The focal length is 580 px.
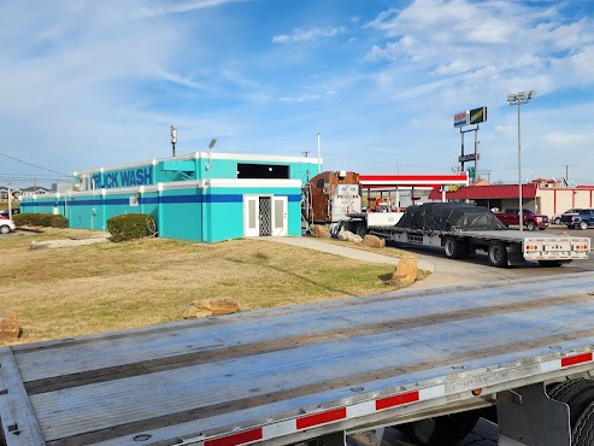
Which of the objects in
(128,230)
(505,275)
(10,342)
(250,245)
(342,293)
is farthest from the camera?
(128,230)

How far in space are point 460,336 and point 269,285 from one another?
11.0 m

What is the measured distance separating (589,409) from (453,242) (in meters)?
16.7

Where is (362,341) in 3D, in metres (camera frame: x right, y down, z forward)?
(0.45, 0.81, 3.92)

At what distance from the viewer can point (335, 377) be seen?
3139mm

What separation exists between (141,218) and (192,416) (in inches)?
1138

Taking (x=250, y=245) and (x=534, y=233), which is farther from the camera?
(x=250, y=245)

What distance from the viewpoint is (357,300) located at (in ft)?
17.8

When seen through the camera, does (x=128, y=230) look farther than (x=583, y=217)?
No

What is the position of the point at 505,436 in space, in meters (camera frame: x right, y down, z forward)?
(1.35, 1.39, 3.65)

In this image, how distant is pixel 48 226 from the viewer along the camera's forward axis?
49.3m

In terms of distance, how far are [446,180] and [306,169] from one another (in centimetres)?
1884

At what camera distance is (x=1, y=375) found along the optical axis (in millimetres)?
3460

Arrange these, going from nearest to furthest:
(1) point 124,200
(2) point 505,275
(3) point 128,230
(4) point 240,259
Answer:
(2) point 505,275 < (4) point 240,259 < (3) point 128,230 < (1) point 124,200

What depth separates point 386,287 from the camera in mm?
13840

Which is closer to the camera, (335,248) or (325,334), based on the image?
(325,334)

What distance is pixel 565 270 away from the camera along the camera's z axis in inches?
669

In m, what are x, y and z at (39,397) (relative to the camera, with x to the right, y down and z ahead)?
(-1.31, 0.89, 3.05)

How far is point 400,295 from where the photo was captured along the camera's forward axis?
5.66 metres

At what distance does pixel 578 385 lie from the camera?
144 inches

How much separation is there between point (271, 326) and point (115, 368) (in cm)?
131

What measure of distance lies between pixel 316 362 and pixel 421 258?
57.6 ft

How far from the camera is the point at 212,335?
4.20 meters
